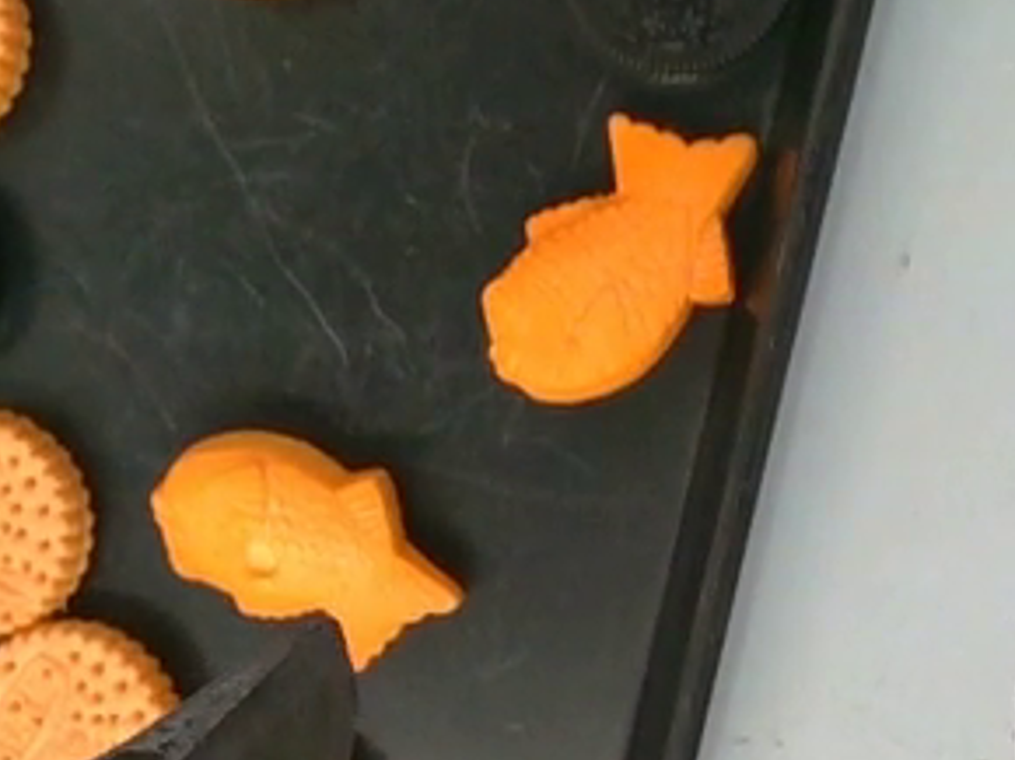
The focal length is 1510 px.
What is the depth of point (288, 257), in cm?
30.6
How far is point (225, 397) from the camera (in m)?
0.31
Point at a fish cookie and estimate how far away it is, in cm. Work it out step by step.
Location: (621, 271)
Endpoints: (524, 394), (731, 133)
Size in the image = sqrt((731 - 524)**2 + (394 - 133)**2) = 333 px
Actual size ~ 6.3 cm
Distance from the camera = focal length * actual size / size in the image = 1510 * 6.3 / 333 = 28.6 cm
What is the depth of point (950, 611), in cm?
29.7
